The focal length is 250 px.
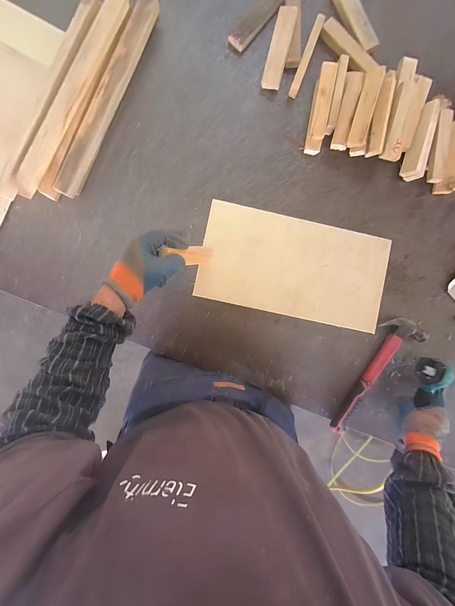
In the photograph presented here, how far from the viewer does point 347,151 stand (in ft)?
1.89

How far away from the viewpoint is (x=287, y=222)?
57.6 centimetres

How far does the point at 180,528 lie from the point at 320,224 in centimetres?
58.6

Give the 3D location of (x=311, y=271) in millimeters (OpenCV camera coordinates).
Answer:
(201, -75, 586)

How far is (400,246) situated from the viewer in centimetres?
60.5

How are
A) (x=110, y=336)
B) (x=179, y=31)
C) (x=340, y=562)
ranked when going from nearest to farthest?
(x=340, y=562) → (x=110, y=336) → (x=179, y=31)

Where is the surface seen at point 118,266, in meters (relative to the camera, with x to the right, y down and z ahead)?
(-0.165, -0.055, 0.372)

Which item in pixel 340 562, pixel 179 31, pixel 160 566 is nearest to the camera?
pixel 160 566

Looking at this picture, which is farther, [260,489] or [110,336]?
[110,336]

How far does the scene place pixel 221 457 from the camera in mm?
269

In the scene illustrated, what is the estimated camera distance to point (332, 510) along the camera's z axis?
26.7 cm

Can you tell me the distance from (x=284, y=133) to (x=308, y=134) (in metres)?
0.06

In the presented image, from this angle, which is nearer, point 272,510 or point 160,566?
point 160,566

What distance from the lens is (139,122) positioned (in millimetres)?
554

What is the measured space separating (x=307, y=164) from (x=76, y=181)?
1.726ft

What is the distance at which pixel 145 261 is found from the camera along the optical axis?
0.37m

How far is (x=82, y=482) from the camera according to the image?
220 mm

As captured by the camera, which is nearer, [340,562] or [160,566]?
[160,566]

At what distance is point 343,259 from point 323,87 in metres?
0.38

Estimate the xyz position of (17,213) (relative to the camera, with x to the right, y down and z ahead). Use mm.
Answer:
(-479, -204, 559)

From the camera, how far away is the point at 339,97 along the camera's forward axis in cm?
54.5

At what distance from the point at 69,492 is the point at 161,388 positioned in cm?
25.7

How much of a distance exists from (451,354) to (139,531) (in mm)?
769
